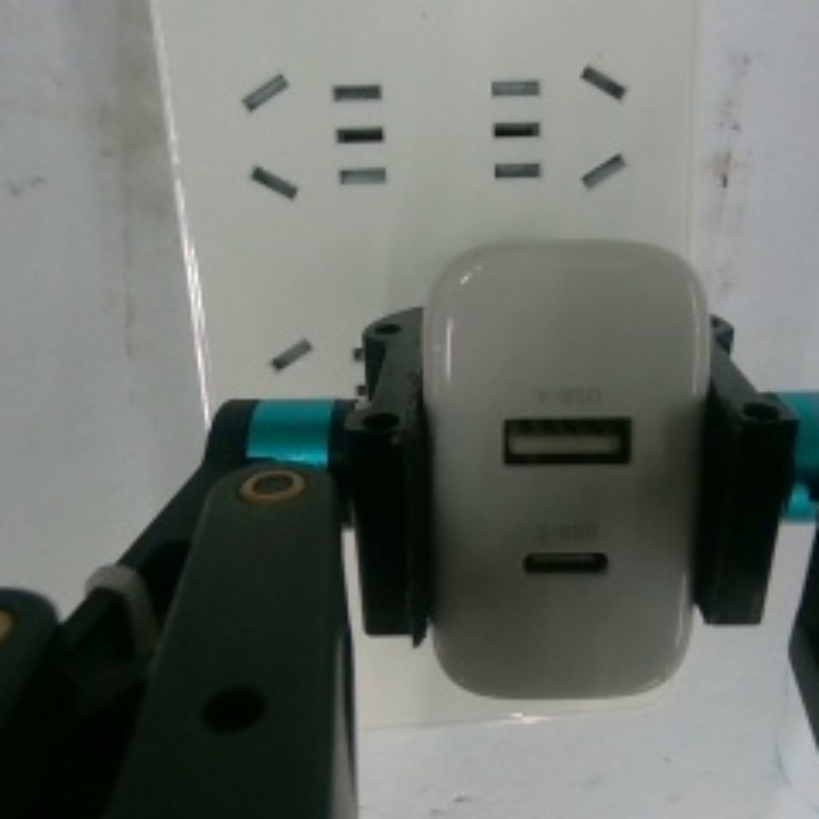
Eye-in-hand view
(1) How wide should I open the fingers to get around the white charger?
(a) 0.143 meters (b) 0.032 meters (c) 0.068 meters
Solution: b
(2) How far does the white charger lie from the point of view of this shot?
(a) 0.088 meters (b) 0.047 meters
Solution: a
